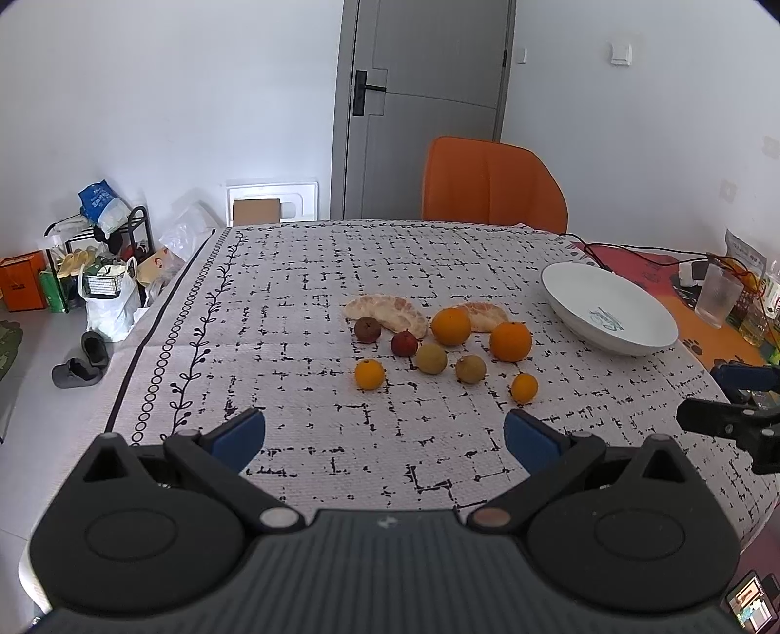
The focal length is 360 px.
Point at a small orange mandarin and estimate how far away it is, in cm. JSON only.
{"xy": [370, 374], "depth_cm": 29.1}
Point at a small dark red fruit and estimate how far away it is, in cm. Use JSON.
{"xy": [404, 344], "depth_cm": 32.9}
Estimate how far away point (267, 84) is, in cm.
136.5
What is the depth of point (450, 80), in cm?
150.3
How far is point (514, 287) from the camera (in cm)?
47.2
